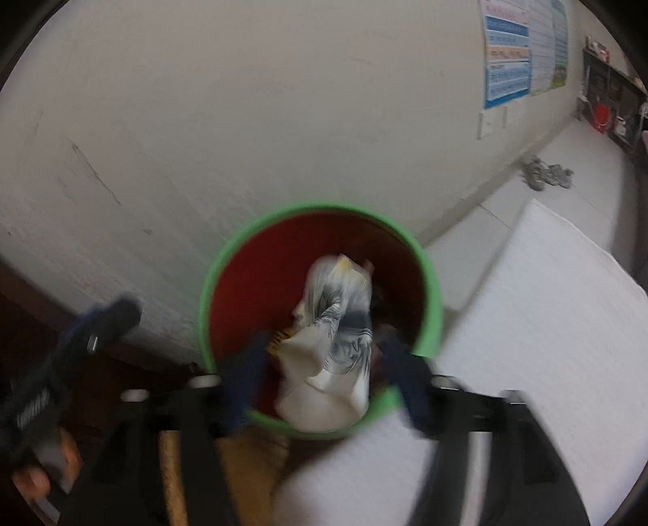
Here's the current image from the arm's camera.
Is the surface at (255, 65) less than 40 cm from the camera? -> Yes.
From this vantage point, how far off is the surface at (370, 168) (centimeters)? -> 44.3 cm.
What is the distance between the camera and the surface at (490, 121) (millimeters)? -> 506 mm.
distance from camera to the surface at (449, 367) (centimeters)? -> 18.0 cm.
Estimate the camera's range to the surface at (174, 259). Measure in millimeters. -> 362 mm.
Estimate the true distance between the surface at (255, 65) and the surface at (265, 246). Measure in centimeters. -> 24.2 cm.
